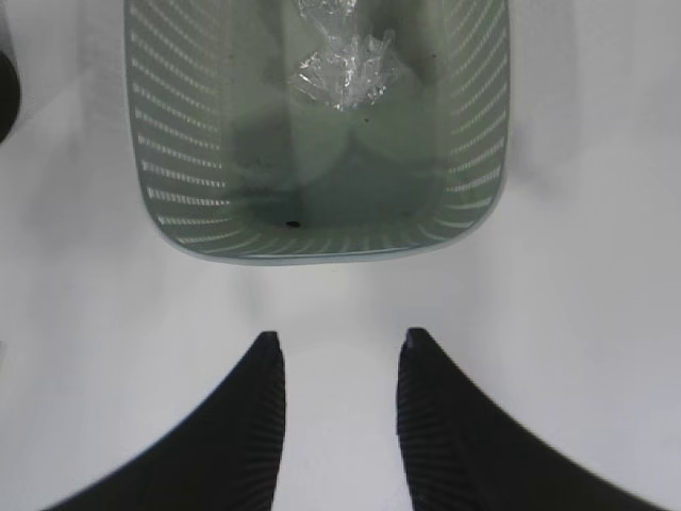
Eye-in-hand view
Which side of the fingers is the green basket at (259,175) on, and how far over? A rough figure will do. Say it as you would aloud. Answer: Left: four centimetres.
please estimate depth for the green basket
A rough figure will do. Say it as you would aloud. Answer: Thirty centimetres.
